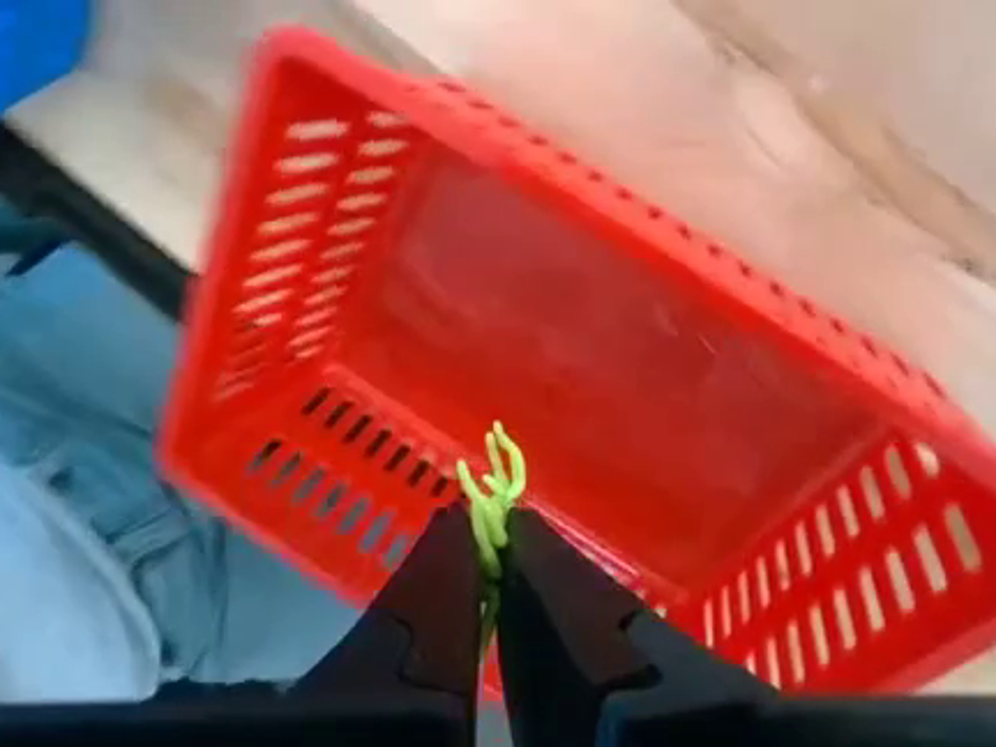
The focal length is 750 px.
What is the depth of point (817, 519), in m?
0.175
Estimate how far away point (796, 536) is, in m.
0.179
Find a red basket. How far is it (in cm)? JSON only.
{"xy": [448, 287], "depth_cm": 19.4}
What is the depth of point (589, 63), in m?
0.156
